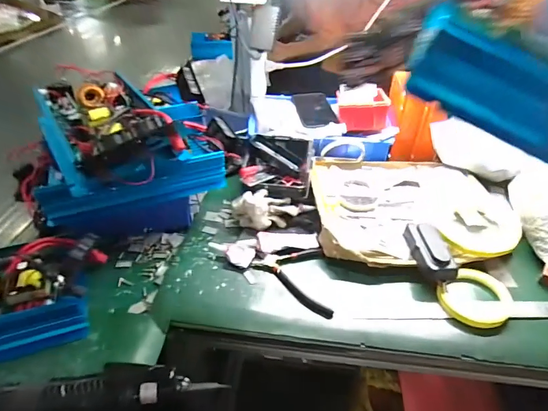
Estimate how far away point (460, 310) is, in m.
0.496
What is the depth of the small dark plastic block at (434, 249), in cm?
53.9
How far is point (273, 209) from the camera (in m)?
0.596
